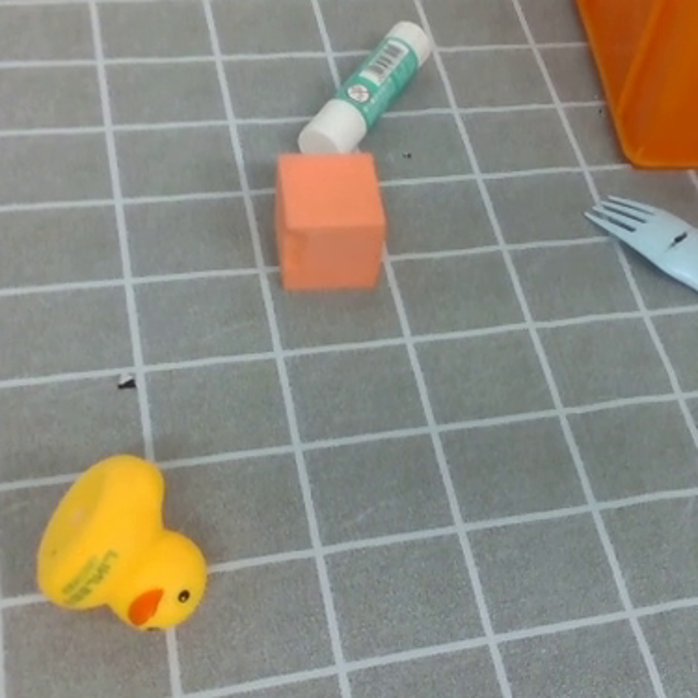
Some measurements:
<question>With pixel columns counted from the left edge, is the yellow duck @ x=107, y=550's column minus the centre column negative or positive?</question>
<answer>negative</answer>
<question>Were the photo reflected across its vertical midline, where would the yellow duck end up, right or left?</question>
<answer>right</answer>
